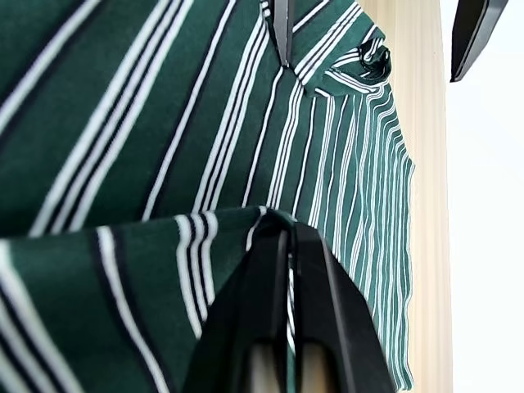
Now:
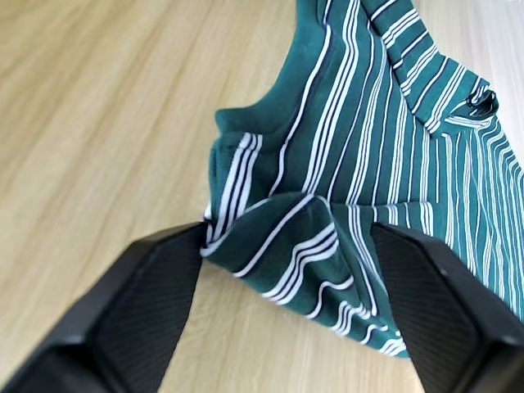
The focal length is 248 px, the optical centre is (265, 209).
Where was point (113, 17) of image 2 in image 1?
out of view
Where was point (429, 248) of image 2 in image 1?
on the gripper
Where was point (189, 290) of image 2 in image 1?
on the gripper
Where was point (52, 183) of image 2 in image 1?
out of view
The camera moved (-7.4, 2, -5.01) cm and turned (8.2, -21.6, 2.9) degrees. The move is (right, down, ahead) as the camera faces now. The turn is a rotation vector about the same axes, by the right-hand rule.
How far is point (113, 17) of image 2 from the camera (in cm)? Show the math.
In image 1: out of view, so can't triangulate
Depth: about 11.0 cm
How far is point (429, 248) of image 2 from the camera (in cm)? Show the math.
In image 1: it moves with the camera, so can't triangulate
Depth: about 6.8 cm
